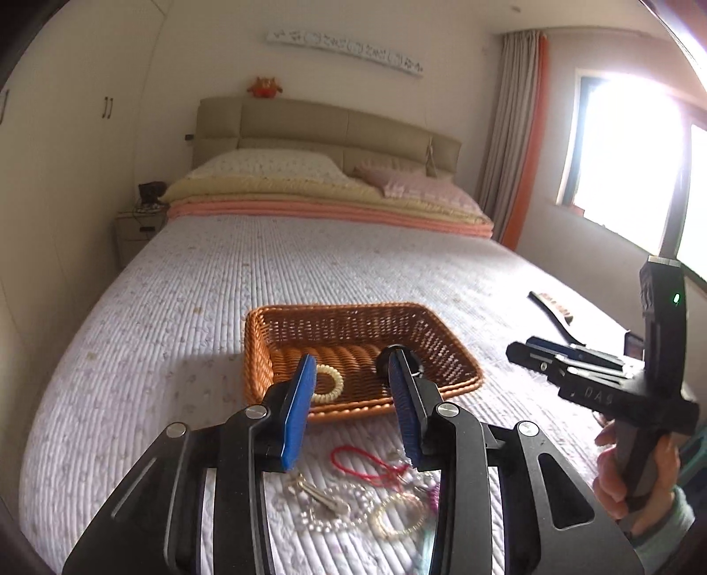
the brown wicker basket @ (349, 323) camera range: 41.4 cm
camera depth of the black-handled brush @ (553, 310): 68.2 cm
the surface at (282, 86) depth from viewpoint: 137.1 cm
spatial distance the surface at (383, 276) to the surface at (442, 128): 182.1 cm
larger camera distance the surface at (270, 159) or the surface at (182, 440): the surface at (270, 159)
